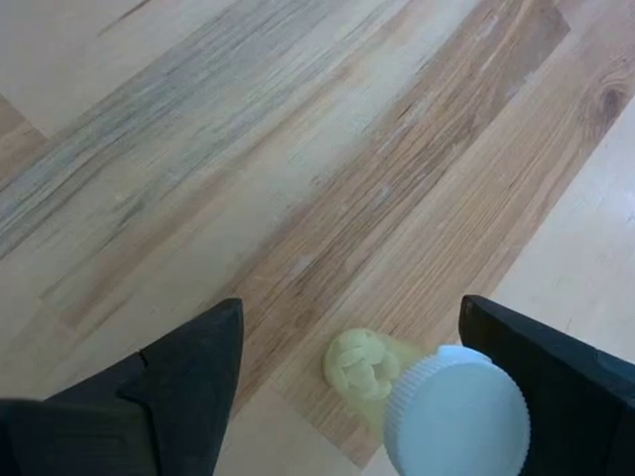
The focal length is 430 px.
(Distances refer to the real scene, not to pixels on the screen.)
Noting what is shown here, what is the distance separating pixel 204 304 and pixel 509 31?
156mm

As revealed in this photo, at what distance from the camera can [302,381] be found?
0.128m

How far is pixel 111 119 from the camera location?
114 mm

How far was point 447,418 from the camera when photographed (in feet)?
0.230

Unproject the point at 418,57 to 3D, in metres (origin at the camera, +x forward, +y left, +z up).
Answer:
(0.153, -0.036, 0.064)

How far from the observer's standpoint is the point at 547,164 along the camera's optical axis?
17.1 centimetres

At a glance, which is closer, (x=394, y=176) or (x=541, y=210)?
(x=394, y=176)

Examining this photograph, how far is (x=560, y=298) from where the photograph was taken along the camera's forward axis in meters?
0.169

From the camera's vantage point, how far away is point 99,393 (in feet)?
0.195

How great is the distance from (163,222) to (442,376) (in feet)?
0.272

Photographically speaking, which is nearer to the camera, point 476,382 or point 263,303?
point 476,382

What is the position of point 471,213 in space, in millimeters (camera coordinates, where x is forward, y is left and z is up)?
(156, -56, 9)

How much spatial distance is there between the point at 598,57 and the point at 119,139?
19.8 cm

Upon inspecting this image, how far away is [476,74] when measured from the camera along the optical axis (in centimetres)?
16.2

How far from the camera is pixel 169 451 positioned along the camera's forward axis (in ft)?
0.212

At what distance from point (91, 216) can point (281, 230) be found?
52 mm

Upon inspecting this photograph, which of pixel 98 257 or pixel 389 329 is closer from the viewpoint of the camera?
pixel 98 257

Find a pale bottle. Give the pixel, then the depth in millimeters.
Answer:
(461, 413), 70 millimeters
